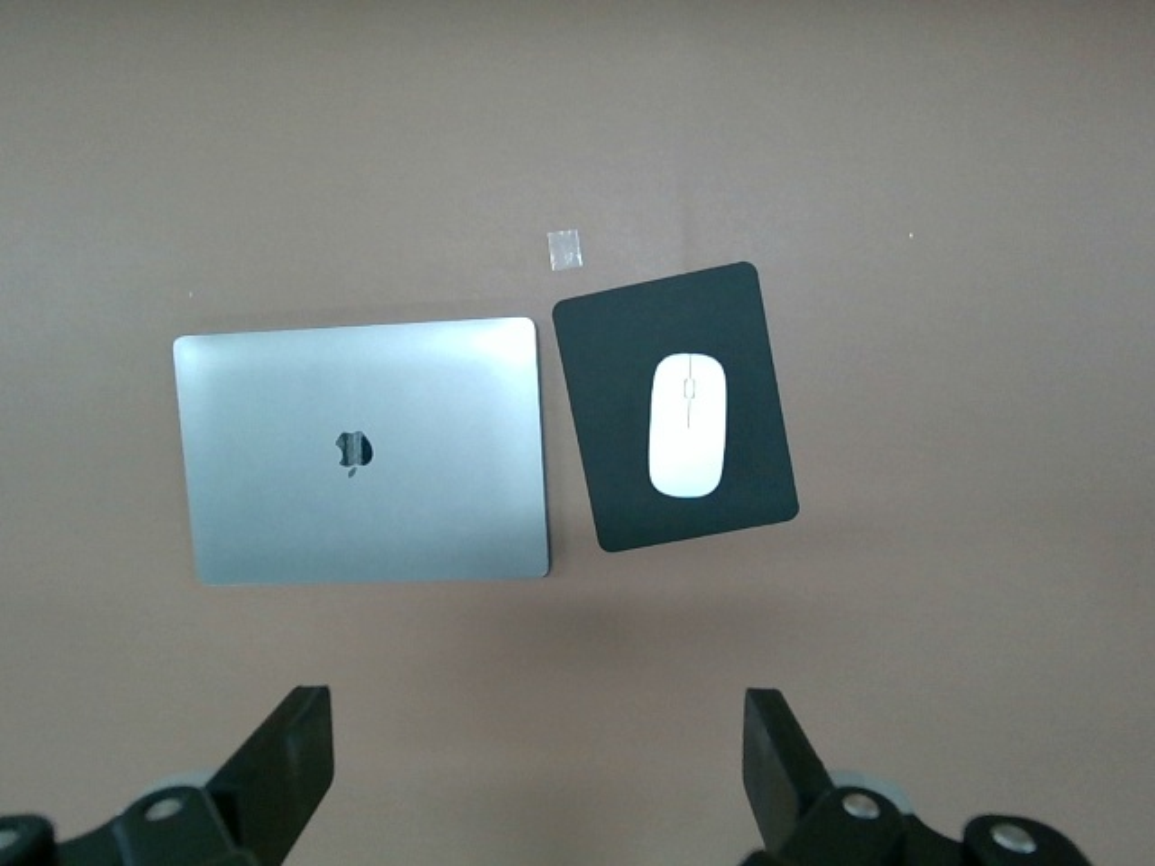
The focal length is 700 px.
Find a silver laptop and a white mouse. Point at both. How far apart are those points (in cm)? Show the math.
Silver laptop: pixel (370, 451), depth ≈ 56.9 cm
White mouse: pixel (688, 401), depth ≈ 55.3 cm
Offset across the image ≈ 25.9 cm
Depth offset = 56.9 - 55.3 = 1.6 cm
Distance = √(offset across the image² + depth offset²) = √(25.9² + 1.6²) = 25.9 cm
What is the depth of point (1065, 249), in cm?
52.2
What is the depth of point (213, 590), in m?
0.606
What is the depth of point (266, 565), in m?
0.590
